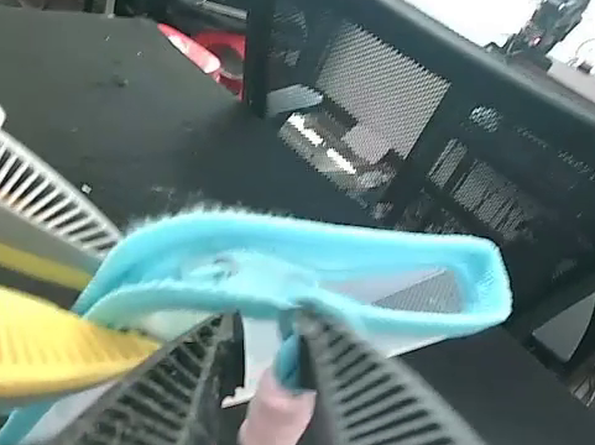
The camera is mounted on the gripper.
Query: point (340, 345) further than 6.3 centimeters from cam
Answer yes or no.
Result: Yes.
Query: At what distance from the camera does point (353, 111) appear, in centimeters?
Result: Depth: 57.1 centimeters.
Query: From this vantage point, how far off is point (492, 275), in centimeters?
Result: I'd estimate 19.3 centimeters.
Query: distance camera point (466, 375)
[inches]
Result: Approximately 16.7 inches.
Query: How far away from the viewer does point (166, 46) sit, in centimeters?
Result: It's roughly 64.4 centimeters from the lens.
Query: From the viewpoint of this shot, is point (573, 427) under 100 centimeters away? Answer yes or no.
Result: Yes.
